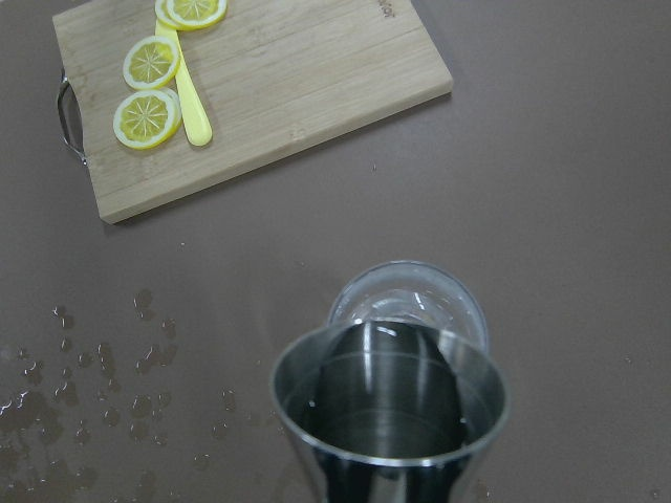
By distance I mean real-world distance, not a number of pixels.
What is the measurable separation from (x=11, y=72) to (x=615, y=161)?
1.908 feet

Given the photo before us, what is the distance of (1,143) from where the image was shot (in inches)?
18.58

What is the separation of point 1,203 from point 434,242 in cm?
39.8

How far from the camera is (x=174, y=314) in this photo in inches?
15.98

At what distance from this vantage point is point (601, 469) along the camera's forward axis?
1.120 ft

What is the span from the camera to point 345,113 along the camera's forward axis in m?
0.42

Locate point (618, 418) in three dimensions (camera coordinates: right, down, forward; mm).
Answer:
(203, 118, 349)

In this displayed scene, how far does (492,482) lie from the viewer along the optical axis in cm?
34.7

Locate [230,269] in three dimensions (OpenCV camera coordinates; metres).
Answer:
(-0.089, 0.013, 0.412)

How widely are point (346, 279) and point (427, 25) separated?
25.6cm

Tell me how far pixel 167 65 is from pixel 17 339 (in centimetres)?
27.3

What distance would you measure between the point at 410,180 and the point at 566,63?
0.584 ft

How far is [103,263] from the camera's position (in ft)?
1.40

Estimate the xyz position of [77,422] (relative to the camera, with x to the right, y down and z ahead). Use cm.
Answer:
(-20.8, 13.5, 39.0)

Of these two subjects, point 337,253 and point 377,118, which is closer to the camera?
point 337,253

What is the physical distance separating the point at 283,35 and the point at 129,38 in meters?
0.15

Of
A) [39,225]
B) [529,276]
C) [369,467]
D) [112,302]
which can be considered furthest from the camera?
[39,225]

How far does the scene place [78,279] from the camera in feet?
1.39

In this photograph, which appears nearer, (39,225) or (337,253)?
(337,253)

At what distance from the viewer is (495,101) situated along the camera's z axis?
0.43 m

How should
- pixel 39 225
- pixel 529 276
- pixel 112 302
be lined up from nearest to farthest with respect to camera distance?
pixel 529 276
pixel 112 302
pixel 39 225

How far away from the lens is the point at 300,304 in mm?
397
